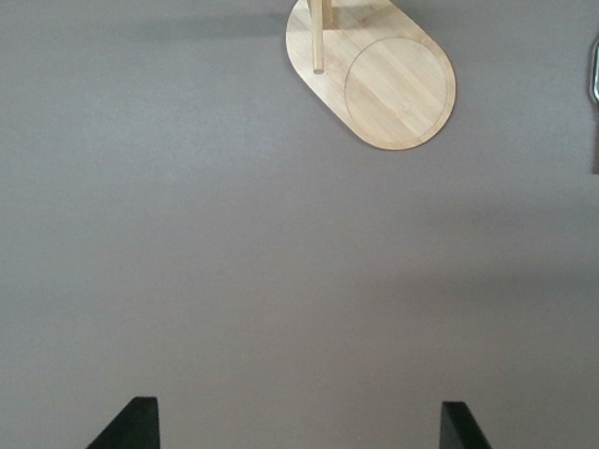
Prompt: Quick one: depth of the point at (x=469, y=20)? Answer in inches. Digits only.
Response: 21.7

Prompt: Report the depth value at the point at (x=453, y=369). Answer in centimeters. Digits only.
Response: 60.3

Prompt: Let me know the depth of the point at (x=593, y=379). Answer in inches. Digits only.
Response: 23.2

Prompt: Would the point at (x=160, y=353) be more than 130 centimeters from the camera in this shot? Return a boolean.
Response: False

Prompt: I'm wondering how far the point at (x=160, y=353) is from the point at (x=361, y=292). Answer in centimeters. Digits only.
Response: 27.7

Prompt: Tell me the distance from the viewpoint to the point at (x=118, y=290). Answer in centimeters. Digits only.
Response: 63.0

